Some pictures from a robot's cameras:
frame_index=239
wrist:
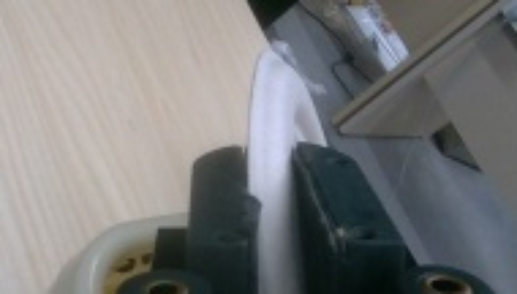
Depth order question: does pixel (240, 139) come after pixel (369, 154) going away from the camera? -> No
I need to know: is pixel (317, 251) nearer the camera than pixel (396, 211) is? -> Yes
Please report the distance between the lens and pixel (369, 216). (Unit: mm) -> Roughly 82 millimetres from the viewpoint.
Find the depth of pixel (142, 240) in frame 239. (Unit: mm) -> It's roughly 178 millimetres from the lens.
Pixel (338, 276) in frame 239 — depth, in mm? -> Looks like 76 millimetres.
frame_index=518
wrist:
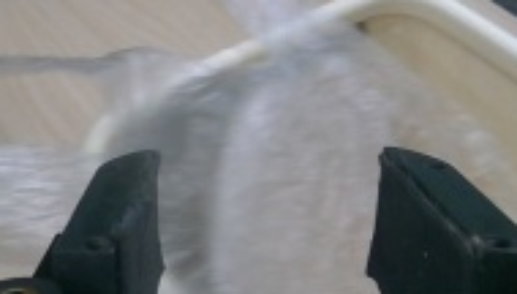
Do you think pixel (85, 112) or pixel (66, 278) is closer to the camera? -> Closer: pixel (66, 278)
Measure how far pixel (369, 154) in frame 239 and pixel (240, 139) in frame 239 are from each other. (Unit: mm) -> 1471 millimetres or so.
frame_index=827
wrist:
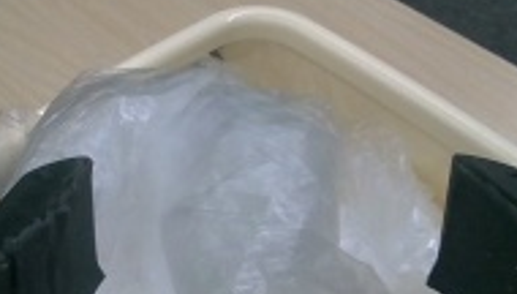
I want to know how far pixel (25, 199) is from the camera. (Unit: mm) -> 82 millimetres.
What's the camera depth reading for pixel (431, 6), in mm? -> Pixel (431, 6) sits about 1485 millimetres away.
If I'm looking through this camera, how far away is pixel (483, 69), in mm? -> Approximately 414 millimetres.
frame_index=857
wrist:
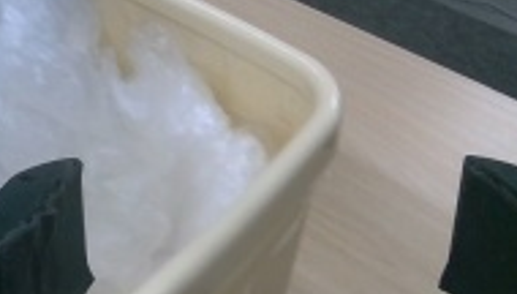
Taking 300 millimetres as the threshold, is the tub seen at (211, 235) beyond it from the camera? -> No
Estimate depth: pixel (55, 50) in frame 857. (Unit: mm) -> I'd estimate 162 millimetres.
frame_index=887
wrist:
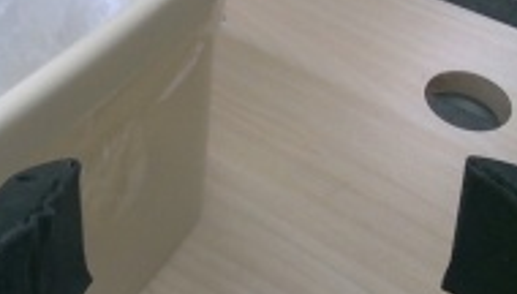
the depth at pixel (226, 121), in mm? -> That's 334 millimetres.
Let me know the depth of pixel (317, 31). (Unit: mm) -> That's 389 millimetres.
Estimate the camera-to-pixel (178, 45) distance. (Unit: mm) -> It's roughly 181 millimetres from the lens.
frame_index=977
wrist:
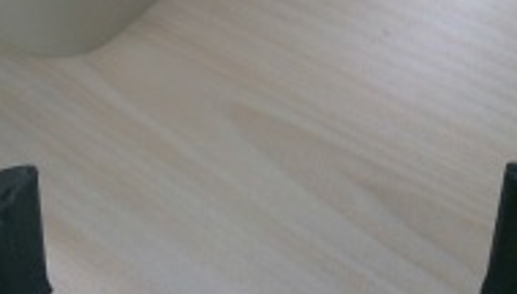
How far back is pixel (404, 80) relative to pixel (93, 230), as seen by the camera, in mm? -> Close to 44 millimetres.
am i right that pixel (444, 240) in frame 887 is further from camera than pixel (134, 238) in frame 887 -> Yes
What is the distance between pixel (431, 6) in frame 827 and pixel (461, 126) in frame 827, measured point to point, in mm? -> Just about 1393 millimetres.
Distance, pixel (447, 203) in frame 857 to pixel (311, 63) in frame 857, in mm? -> That's roughly 185 millimetres.
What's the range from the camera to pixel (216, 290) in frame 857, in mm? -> It's about 164 millimetres away.
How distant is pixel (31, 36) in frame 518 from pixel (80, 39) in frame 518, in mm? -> Estimated: 37 millimetres.
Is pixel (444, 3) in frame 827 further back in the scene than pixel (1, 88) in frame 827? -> Yes
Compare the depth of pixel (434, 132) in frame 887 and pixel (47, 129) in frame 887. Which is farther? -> It would be pixel (434, 132) in frame 887.
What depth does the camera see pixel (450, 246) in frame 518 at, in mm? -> About 78 millimetres.
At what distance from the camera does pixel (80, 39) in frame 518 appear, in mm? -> Looks like 424 millimetres.
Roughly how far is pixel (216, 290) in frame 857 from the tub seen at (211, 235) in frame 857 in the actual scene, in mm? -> It comes to 20 millimetres.
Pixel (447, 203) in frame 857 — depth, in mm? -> Approximately 354 millimetres.
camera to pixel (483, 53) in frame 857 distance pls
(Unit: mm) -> Depth: 1476 millimetres.
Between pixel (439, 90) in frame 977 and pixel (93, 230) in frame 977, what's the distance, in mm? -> Looks like 128 millimetres.
